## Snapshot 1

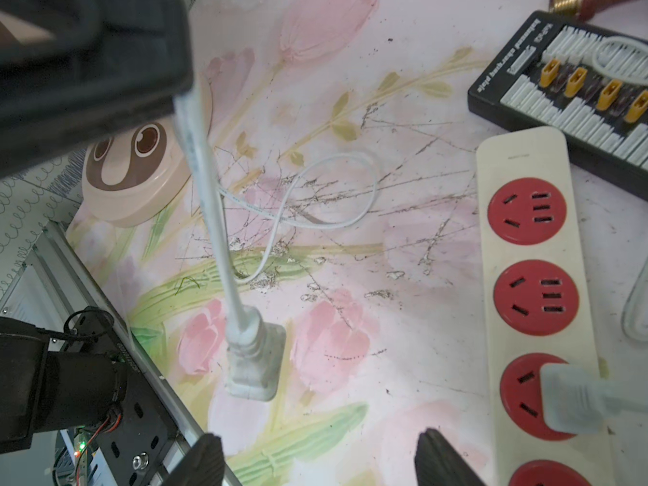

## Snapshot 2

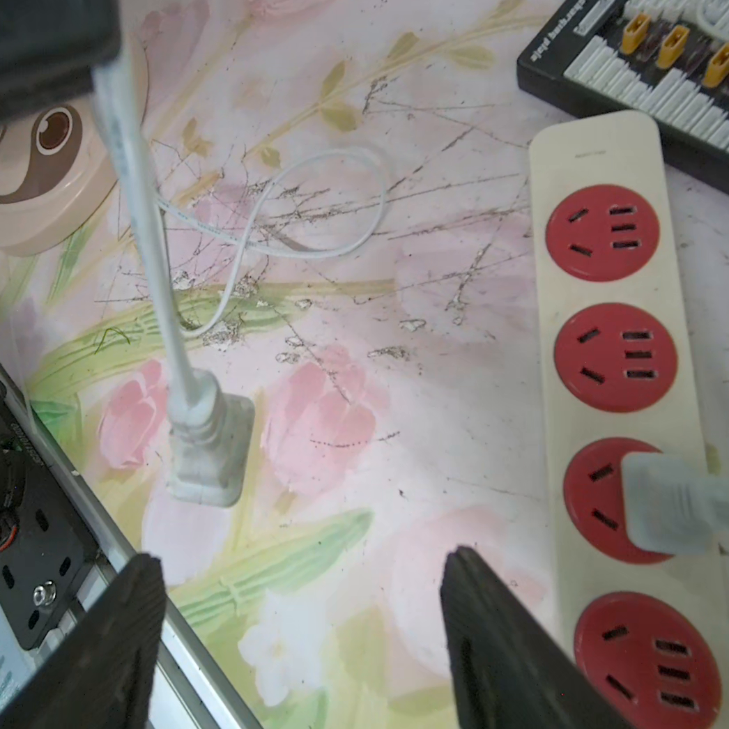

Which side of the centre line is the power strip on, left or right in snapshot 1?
right
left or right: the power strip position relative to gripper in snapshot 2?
right
